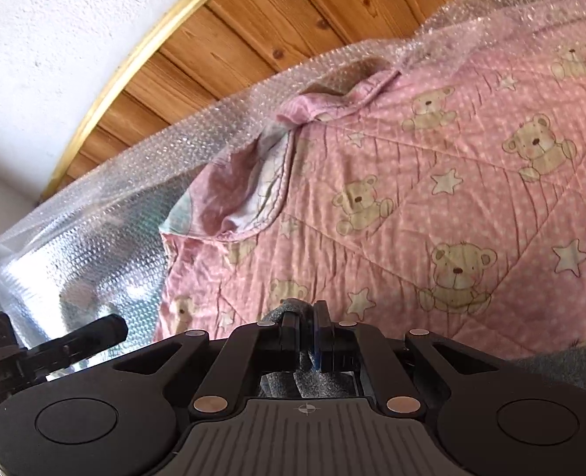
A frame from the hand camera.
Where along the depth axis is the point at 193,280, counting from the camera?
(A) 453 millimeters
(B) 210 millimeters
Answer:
(A)
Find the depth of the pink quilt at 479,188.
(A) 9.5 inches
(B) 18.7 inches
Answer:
(A)
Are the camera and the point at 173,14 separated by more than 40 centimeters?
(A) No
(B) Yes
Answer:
(A)
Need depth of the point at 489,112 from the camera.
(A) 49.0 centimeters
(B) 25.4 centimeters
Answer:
(B)
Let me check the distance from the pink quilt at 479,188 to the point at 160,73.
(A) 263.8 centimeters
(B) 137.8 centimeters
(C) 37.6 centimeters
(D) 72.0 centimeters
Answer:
(C)
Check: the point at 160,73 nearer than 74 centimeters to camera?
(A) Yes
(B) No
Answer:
(A)
